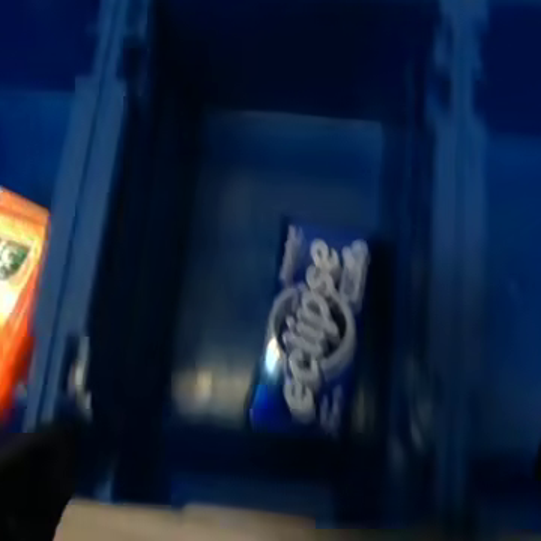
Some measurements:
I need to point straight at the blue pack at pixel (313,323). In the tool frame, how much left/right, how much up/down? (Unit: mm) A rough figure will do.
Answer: left 2 and down 27
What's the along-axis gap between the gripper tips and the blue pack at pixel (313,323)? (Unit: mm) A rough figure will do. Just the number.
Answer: 77
